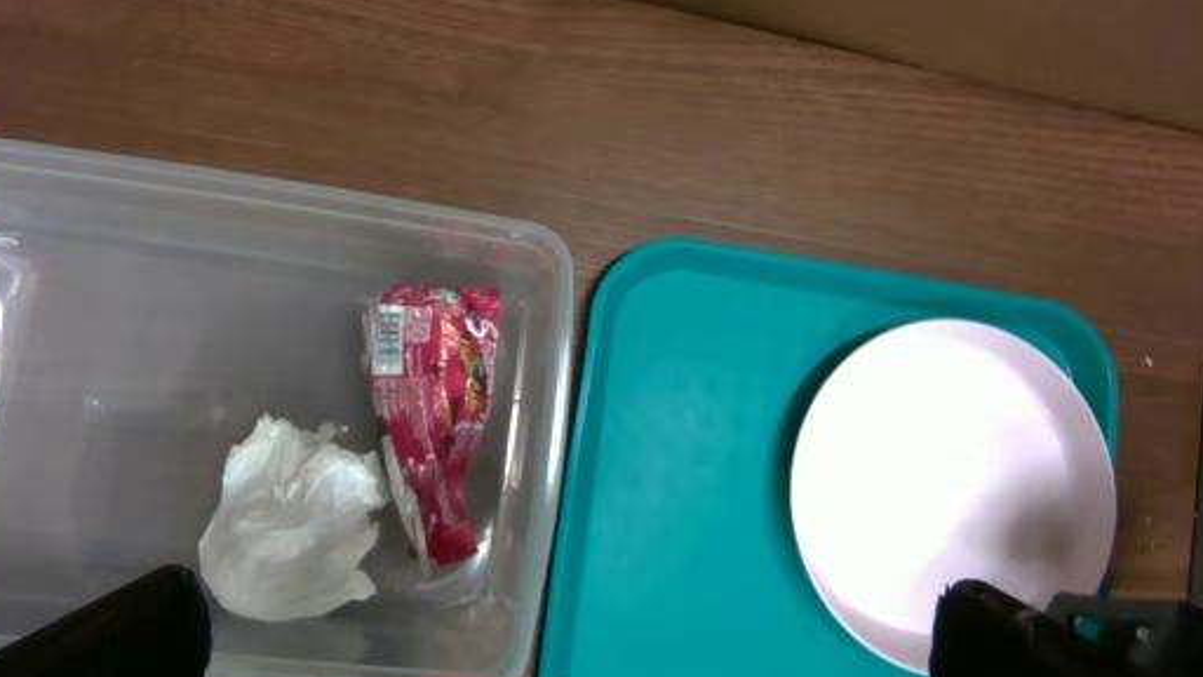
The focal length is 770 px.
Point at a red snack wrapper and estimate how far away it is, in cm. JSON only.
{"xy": [433, 325], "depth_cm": 37.2}
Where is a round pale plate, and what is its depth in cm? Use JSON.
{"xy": [950, 468], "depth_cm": 42.6}
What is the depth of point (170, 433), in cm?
37.8
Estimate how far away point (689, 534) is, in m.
0.405
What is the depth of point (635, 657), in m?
0.393
